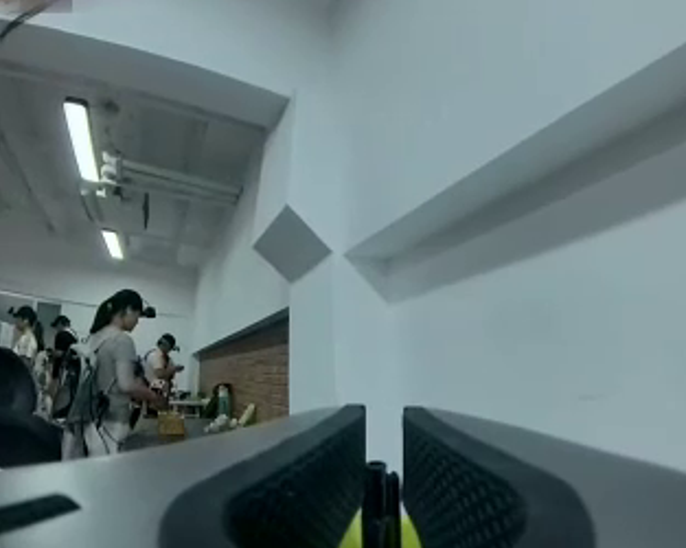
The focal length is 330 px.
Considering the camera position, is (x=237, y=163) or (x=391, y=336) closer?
(x=391, y=336)

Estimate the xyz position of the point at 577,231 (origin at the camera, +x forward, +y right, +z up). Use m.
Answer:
(0.558, 0.465, 0.078)

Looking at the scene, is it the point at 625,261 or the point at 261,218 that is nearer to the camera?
the point at 625,261

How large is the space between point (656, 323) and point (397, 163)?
0.703 m

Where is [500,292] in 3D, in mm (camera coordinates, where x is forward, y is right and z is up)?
(712, 362, -48)

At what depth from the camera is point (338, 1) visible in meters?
1.604

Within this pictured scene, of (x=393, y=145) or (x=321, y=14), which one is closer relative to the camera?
(x=393, y=145)

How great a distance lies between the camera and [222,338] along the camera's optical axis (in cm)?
315.1

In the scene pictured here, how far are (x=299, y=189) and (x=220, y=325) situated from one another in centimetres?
260.6

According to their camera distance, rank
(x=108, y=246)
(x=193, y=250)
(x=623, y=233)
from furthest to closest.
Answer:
(x=193, y=250) → (x=108, y=246) → (x=623, y=233)

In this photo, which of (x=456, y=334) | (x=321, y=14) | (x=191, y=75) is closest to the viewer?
(x=456, y=334)

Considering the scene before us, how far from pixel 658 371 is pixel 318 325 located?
3.007 ft

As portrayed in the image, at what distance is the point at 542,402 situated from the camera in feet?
1.921

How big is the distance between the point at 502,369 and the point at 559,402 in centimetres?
15.1

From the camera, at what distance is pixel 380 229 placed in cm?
89.3

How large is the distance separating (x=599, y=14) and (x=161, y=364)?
4.791 meters

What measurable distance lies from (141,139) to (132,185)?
561 millimetres

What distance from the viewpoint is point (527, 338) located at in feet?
2.099

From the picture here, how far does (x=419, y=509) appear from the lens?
9.3 centimetres

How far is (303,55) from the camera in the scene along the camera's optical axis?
1.392m

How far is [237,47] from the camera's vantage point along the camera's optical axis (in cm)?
121.1

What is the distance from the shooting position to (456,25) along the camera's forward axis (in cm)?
69.3

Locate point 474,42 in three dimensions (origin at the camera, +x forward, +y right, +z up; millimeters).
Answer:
(635, 304, 549)
